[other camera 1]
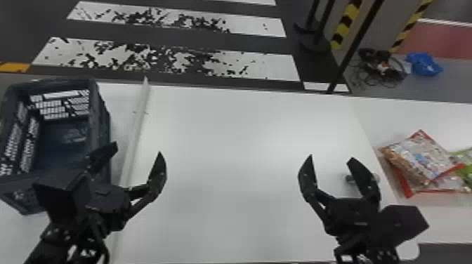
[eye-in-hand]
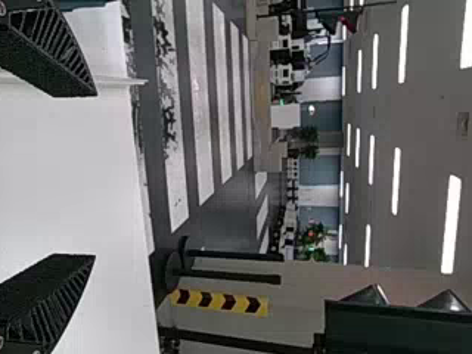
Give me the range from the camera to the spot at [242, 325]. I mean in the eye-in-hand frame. 2.49 meters
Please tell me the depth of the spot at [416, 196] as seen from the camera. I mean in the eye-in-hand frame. 5.06 meters
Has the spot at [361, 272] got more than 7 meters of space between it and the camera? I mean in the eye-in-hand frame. no
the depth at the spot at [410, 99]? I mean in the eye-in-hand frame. 5.42 meters
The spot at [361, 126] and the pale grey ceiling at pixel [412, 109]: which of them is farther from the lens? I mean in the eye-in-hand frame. the spot at [361, 126]
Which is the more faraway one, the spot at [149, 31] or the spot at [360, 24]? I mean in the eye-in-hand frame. the spot at [360, 24]
